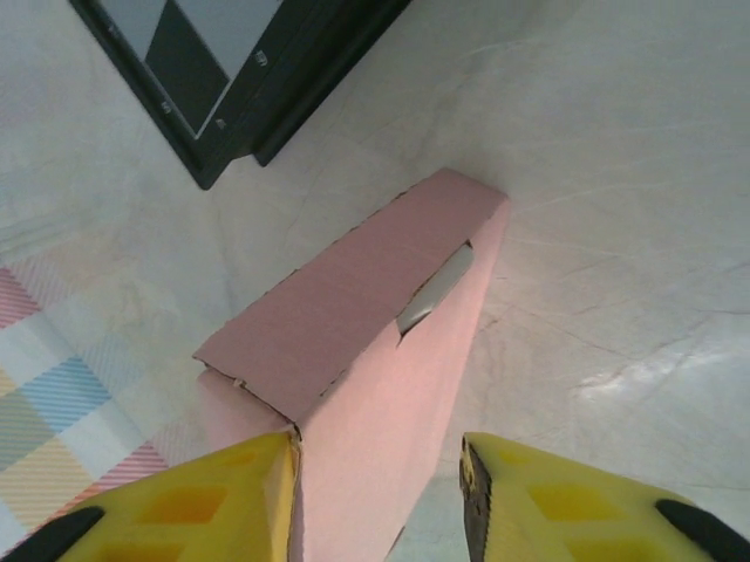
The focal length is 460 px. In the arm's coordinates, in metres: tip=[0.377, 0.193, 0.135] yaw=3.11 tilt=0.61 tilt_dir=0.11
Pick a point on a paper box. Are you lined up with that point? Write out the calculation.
Paper box: pixel (347, 356)
Going straight down, the gripper lands at: (553, 238)
Gap right in the picture: about -0.018 m
Gap up in the picture: about 0.006 m (measured in the arm's xy plane; from this camera angle, the point appears below the landing spot)
Picture right, in the arm's axes = (cos(yaw), sin(yaw)) = (cos(3.11), sin(3.11)) = (-1.000, 0.032)
Picture up, in the arm's axes = (-sin(yaw), cos(yaw)) = (-0.032, -1.000)
Move = gap right * picture right + gap up * picture up = -0.018 * (-1.000, 0.032) + 0.006 * (-0.032, -1.000) = (0.018, -0.007) m
New position = tip + move = (0.377, 0.193) + (0.018, -0.007) = (0.395, 0.186) m
Length of the move = sqrt(0.018^2 + (-0.007)^2) = 0.019 m
Lined up (within 0.02 m)? 0.019 < 0.02, so yes
